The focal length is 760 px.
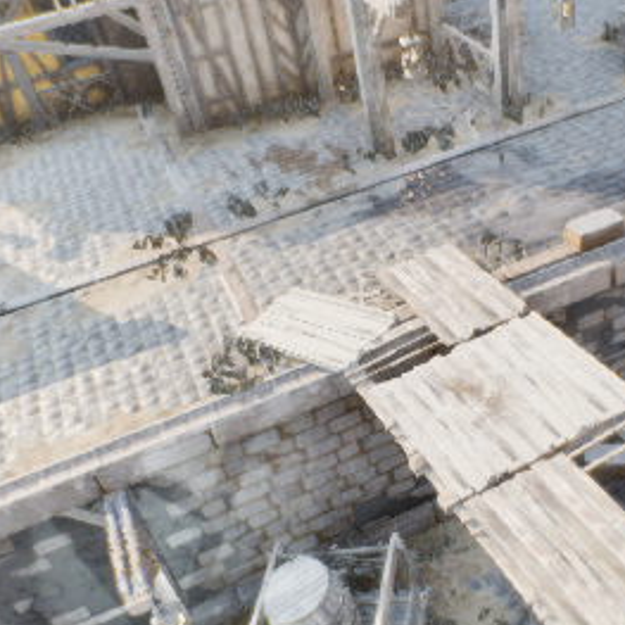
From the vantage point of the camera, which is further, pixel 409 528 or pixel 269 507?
pixel 409 528

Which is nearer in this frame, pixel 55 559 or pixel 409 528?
pixel 55 559

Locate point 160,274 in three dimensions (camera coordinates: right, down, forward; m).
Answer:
(-2.36, -0.54, 12.69)

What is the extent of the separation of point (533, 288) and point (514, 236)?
140 cm

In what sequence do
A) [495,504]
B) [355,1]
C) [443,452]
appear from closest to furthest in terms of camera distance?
[495,504] → [443,452] → [355,1]

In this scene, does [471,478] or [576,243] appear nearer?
[471,478]

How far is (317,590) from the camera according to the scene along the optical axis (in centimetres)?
897

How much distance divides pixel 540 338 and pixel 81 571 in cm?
669

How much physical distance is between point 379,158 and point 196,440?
23.2ft

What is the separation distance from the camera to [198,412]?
9796 millimetres

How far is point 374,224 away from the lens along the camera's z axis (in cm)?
1260

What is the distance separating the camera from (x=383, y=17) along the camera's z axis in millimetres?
12210

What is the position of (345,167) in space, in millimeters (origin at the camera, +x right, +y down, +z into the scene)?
(685, -2548, 14023)

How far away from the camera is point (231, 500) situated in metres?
10.4

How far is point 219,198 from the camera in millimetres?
14349

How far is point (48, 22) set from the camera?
14867mm

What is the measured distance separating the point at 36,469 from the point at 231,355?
2.83m

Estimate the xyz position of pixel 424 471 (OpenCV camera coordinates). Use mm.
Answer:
(1257, 1774, 8144)

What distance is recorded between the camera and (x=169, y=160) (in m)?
16.0

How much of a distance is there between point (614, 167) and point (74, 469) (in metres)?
9.55

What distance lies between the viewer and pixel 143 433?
31.8ft

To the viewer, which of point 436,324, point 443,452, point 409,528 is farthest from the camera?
point 409,528

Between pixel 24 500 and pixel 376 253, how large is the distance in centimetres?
603
